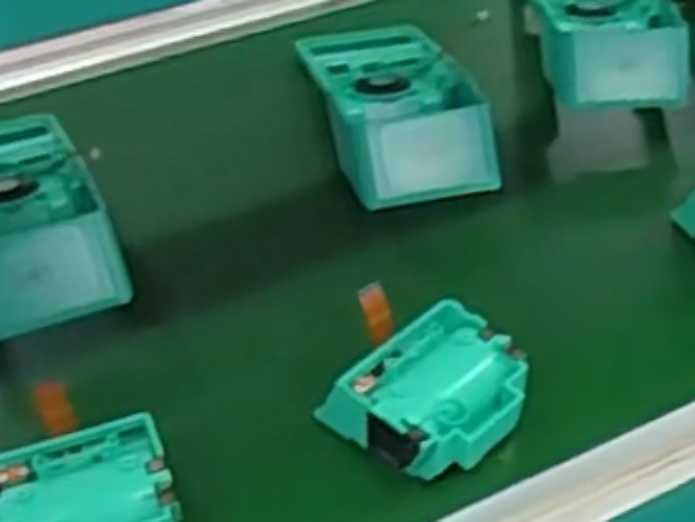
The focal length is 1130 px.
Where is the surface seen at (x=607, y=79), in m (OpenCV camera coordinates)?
(0.155, -0.107, 0.677)

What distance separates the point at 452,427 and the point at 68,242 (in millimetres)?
219

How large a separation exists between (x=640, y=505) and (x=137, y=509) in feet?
0.717

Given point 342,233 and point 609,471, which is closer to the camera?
point 609,471

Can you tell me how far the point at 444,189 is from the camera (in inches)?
24.55

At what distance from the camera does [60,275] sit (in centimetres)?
57.0

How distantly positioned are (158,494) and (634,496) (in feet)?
0.685

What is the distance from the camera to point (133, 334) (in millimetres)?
571

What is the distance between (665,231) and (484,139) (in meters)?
0.113

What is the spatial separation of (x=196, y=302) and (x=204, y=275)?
21mm

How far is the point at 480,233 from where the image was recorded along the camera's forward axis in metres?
0.624

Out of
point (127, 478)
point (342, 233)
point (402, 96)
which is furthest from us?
point (402, 96)

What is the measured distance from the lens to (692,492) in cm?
49.7

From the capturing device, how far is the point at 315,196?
0.649 m

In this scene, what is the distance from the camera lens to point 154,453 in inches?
18.78

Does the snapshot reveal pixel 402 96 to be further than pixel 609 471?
Yes

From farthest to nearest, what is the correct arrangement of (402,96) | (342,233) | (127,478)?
(402,96) → (342,233) → (127,478)

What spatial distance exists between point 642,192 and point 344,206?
170 millimetres

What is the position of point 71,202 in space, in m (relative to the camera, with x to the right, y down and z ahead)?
(-0.148, -0.031, 0.627)

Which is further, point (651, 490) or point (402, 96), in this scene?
point (402, 96)

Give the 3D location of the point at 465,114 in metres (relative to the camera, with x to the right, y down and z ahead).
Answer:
(0.064, -0.079, 0.623)

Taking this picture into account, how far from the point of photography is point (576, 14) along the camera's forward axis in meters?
0.759

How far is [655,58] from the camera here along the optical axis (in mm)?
678
